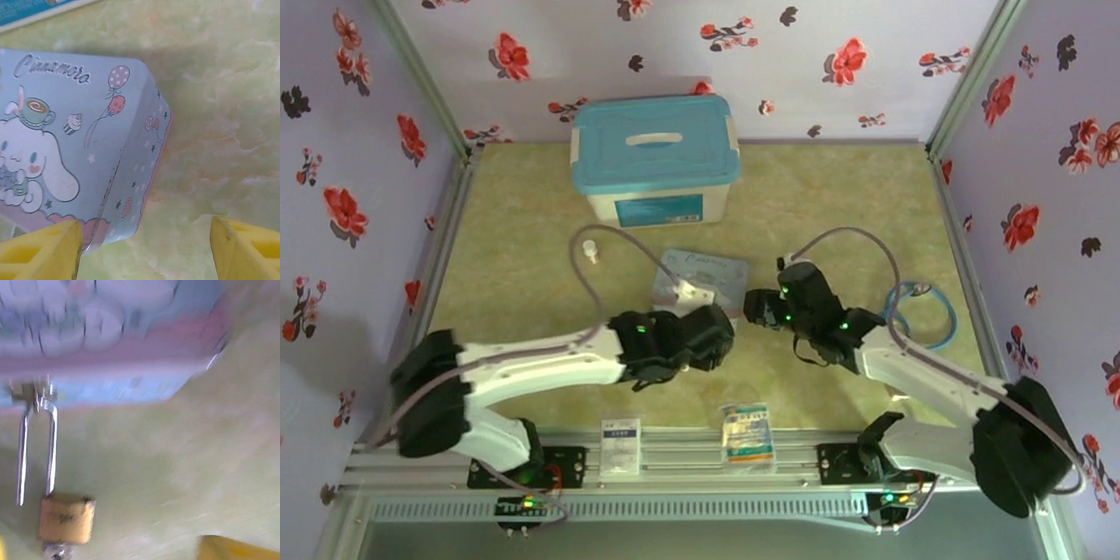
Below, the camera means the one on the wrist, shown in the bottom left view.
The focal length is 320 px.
<question>In the gripper's frame, what is the left/right and up/down move toward the key at pixel (55, 554)? Tell me briefly.</question>
<answer>2.6 cm to the left and 8.2 cm down.</answer>
<question>Along the viewing direction, how far away is the padlock at pixel (67, 518)? Tell me briefly.</question>
<answer>About 17.5 cm.</answer>
<question>State whether the padlock at pixel (67, 518) appears left or right of the gripper. Tell me briefly.</question>
<answer>From what I can see, left.</answer>
<question>how far do the fingers have to go forward to get to the key at pixel (55, 554)
Tell me briefly.</question>
<answer>The key at pixel (55, 554): 6.0 cm.</answer>
